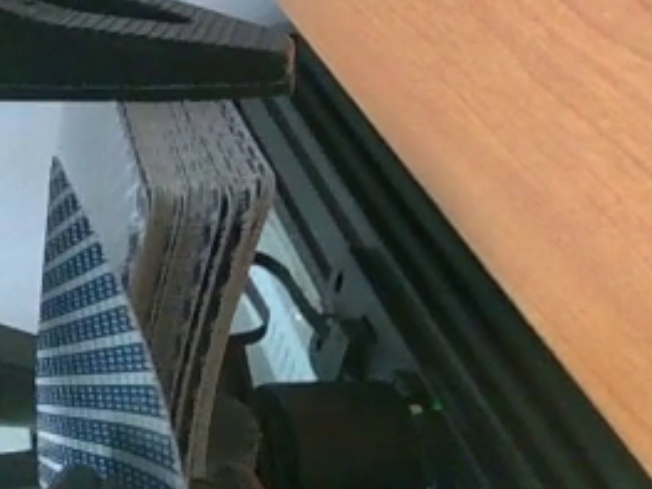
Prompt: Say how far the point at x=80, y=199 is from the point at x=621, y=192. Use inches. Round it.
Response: 8 inches

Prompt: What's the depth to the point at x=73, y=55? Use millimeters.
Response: 121 millimeters

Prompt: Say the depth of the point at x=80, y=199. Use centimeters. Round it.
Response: 13 centimeters

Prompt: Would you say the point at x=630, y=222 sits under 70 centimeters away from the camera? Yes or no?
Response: yes

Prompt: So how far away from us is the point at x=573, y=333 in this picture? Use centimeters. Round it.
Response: 32 centimeters

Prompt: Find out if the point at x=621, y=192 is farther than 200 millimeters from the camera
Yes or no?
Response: yes

